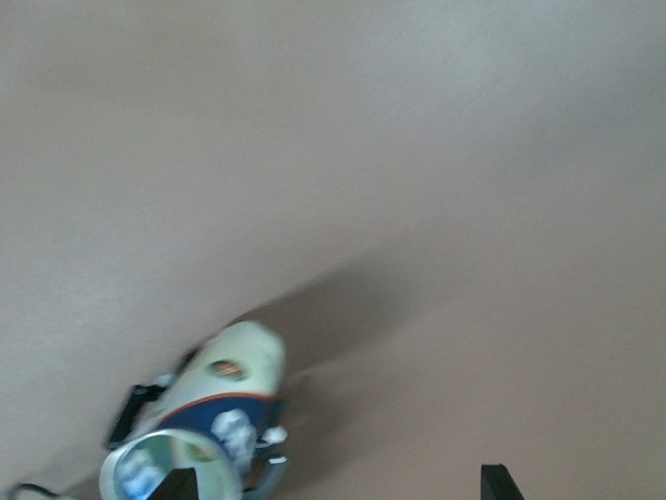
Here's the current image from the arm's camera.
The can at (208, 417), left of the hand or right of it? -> Horizontally, the can at (208, 417) is offset from the gripper to the left.
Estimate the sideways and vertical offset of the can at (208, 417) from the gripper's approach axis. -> To center the can at (208, 417) on the tool axis, the gripper moves 9.3 centimetres left and 3.2 centimetres down.
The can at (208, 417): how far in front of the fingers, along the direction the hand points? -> Only counting the approach direction, the can at (208, 417) is forward of the fingertip plane by 14.1 centimetres.
